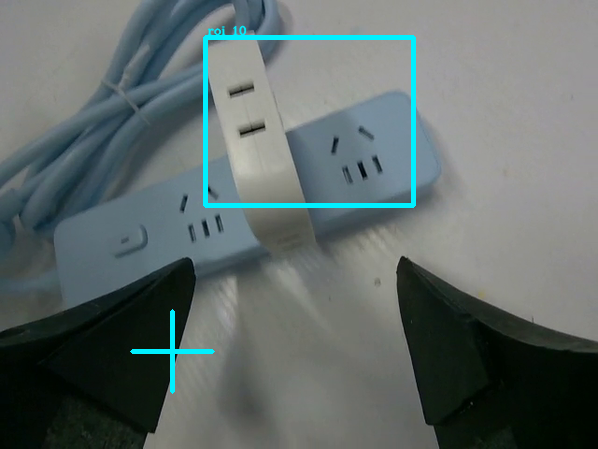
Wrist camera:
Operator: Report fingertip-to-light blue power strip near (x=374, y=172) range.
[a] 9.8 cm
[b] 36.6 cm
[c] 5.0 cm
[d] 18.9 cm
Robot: [c]
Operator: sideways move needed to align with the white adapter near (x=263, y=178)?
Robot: Left: 0.6 cm.
